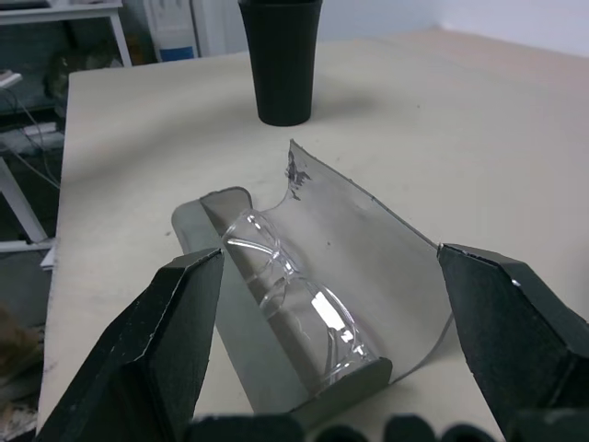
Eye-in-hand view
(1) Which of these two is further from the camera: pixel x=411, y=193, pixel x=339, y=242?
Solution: pixel x=411, y=193
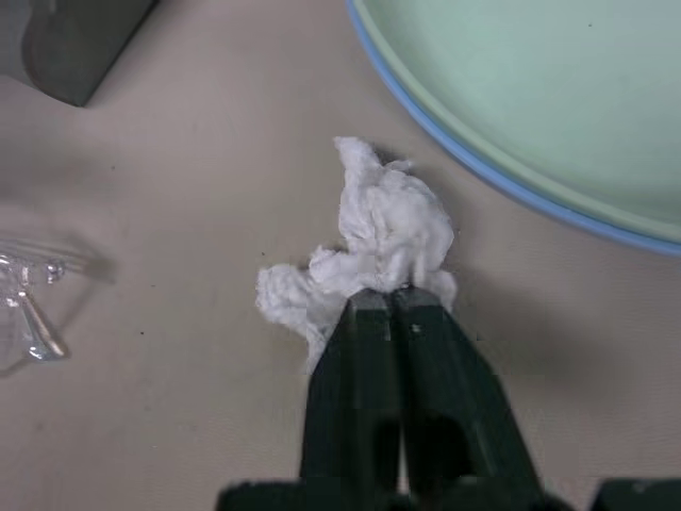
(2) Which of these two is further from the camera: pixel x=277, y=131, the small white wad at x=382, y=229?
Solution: pixel x=277, y=131
